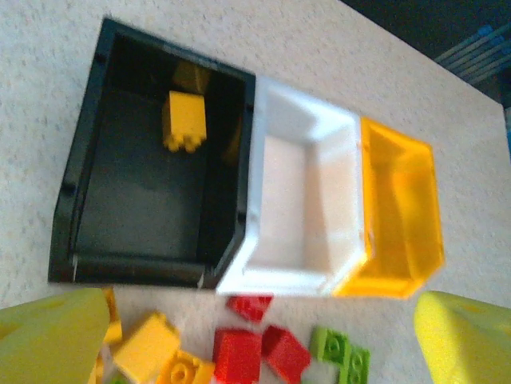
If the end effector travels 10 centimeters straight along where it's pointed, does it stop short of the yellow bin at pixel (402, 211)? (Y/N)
Y
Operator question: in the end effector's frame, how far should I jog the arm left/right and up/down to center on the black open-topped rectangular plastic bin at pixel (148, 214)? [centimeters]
Left: 9.8 centimeters, down: 6.7 centimeters
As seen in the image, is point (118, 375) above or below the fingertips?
Below
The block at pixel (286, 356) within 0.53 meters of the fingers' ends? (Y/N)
Y
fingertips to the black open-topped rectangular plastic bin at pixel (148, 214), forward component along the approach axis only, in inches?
6.4 inches
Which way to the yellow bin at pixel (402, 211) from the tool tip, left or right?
Right
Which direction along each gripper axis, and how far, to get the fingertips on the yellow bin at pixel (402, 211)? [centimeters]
Right: 17.5 centimeters, down: 12.2 centimeters, forward: 26.5 centimeters
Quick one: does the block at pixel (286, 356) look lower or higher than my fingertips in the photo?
Lower
